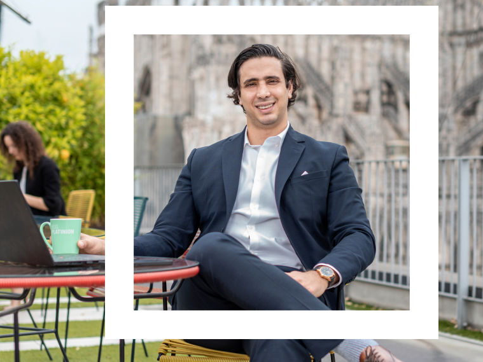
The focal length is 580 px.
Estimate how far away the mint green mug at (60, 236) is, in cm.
157.4
